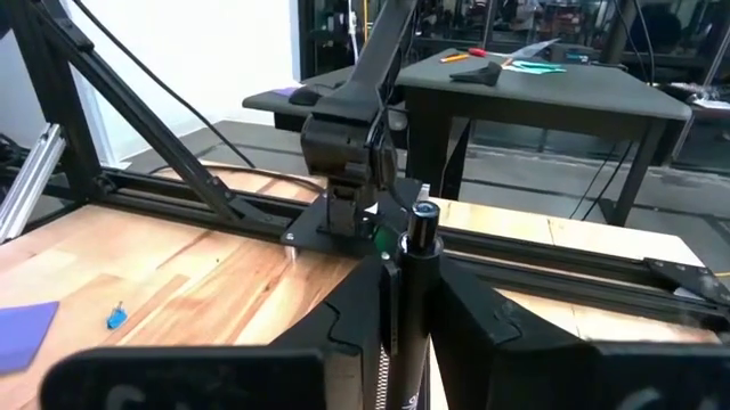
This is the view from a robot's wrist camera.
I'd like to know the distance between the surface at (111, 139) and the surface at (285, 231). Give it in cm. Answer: About 273.1cm, straight-line.
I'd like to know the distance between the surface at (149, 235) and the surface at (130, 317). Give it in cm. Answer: About 13.7cm, straight-line.
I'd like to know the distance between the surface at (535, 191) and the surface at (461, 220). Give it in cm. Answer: About 220.1cm, straight-line.
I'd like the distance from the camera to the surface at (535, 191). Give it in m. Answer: Roughly 2.461m from the viewpoint.
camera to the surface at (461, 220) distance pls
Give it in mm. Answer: Roughly 487mm.
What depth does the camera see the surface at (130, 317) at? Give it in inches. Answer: It's about 12.5in away.
